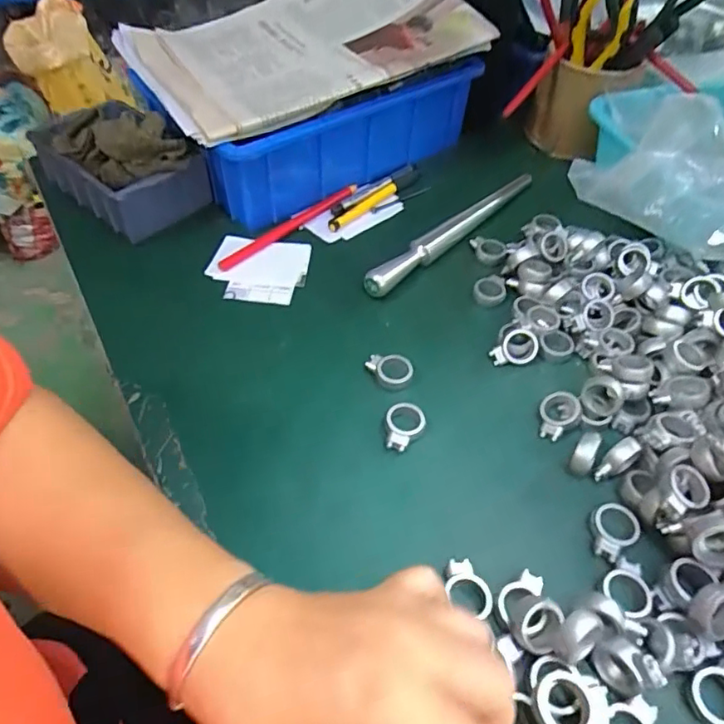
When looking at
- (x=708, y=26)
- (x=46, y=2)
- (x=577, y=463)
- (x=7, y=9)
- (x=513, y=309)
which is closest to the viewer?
(x=577, y=463)

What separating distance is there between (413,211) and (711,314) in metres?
0.263

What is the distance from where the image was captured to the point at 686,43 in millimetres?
725

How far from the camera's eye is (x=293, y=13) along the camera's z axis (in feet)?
1.851

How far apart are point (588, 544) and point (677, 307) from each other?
0.196 meters

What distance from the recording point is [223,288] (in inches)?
17.58

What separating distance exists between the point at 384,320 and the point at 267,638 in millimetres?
269

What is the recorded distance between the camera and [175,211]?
47.6 cm

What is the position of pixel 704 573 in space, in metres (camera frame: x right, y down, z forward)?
(0.179, 0.111, 0.284)

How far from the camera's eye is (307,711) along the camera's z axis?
0.597 ft

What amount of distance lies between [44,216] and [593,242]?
1.699 metres

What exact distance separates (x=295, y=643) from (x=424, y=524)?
0.457 ft

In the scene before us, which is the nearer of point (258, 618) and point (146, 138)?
point (258, 618)

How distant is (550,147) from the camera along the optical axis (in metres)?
0.587

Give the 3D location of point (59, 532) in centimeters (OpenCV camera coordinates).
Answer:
(-12.6, 7.1, 22.6)

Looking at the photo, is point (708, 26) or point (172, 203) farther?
point (708, 26)

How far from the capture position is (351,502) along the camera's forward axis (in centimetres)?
32.9

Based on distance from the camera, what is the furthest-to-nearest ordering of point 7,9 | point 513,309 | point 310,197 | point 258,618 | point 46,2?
point 7,9 > point 46,2 > point 310,197 > point 513,309 > point 258,618

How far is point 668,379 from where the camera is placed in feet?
1.209

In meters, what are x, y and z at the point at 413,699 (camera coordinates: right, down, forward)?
(0.017, 0.113, 0.181)

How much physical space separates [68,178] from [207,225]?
135 mm

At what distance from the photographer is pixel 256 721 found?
0.186 meters
